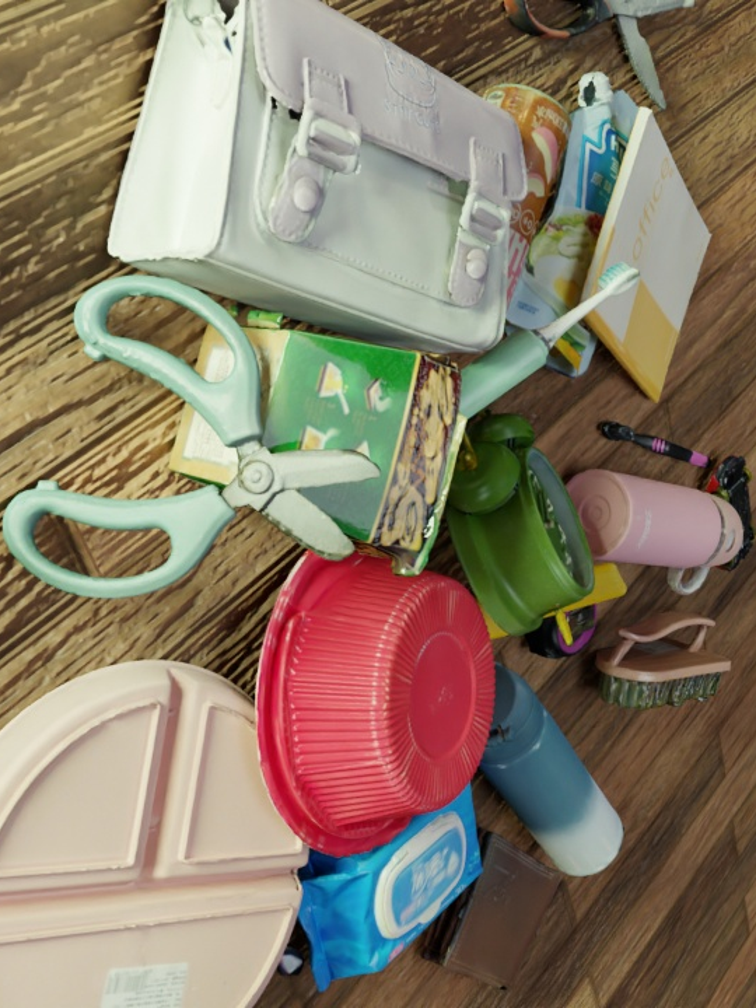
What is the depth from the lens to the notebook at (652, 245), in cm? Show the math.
Edge pixels: (637, 108), (656, 400)
True size across the view ≈ 20.9 cm
Apparent size = √((656 − 637)² + (400 − 108)²) = 293 px
Focal length ≈ 1280 px
Distance = focal length × true size / apparent size = 1280 × 20.9 / 293 = 91.3 cm
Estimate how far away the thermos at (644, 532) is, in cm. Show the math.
Edge pixels: (566, 488), (742, 547)
True size across the view ≈ 14.4 cm
Apparent size = √((742 − 566)² + (547 − 488)²) = 186 px
Distance = focal length × true size / apparent size = 1280 × 14.4 / 186 = 99.1 cm
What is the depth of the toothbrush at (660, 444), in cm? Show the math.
Edge pixels: (597, 426), (709, 461)
True size across the view ≈ 9.4 cm
Apparent size = √((709 − 597)² + (461 − 426)²) = 117 px
Distance = focal length × true size / apparent size = 1280 × 9.4 / 117 = 102.8 cm
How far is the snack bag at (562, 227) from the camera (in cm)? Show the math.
Edge pixels: (542, 94), (571, 377)
True size across the view ≈ 19.2 cm
Apparent size = √((571 − 542)² + (377 − 94)²) = 284 px
Distance = focal length × true size / apparent size = 1280 × 19.2 / 284 = 86.5 cm
